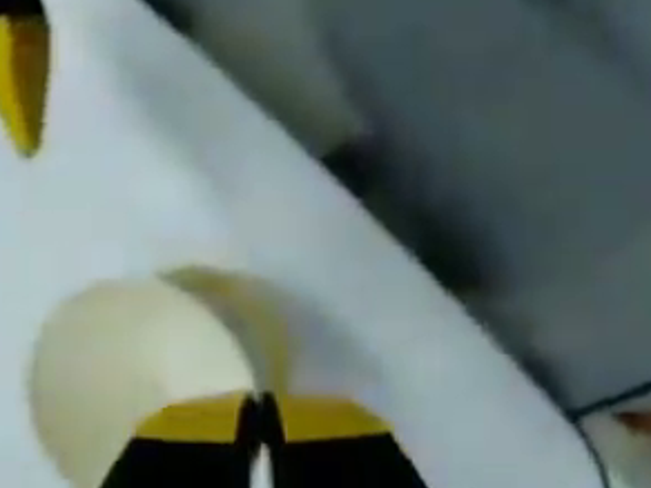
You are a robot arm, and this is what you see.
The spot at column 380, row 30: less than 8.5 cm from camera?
no

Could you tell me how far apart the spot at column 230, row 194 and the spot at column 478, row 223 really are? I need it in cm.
around 13.6 cm

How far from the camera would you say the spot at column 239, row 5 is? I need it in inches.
around 9.5 in

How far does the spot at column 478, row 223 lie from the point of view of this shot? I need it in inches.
around 9.2 in

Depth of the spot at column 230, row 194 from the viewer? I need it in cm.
around 26.3 cm

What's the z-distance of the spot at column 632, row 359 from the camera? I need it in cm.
around 20.3 cm

